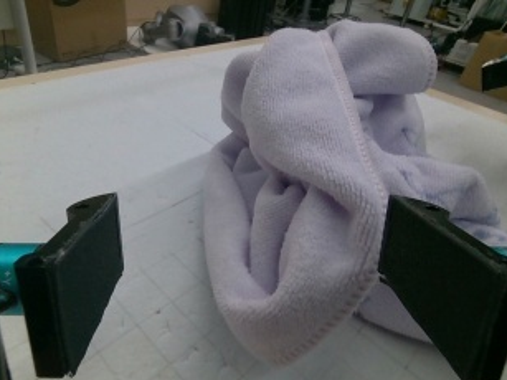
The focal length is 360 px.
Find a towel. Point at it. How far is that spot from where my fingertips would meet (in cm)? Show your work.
Where the fingertips would meet: at (247, 222), depth ~ 11.4 cm
Towel: at (322, 151), depth ~ 13.1 cm
Ahead = object depth - fingertip depth = 13.1 - 11.4 = 1.7 cm
Right of the fingertips ~ 2.9 cm
Down from the fingertips ~ -2.5 cm
Straight-line distance = sqrt(ahead**2 + right**2 + down**2) = sqrt(1.7**2 + 2.9**2 + (-2.5)**2) = 4.2 cm
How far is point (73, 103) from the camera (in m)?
0.328
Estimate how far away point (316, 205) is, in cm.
12.6
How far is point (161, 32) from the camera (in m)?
2.366
